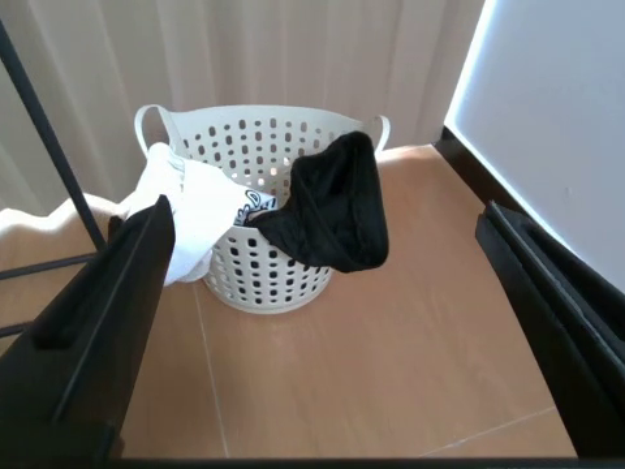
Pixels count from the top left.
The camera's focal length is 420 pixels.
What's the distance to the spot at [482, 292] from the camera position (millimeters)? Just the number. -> 1026
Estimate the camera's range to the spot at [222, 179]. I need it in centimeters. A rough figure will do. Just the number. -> 71
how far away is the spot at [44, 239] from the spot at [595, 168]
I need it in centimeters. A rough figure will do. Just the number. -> 129
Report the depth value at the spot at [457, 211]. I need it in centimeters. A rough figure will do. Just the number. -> 121
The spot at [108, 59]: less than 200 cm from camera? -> Yes
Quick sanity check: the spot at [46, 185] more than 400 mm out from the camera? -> Yes
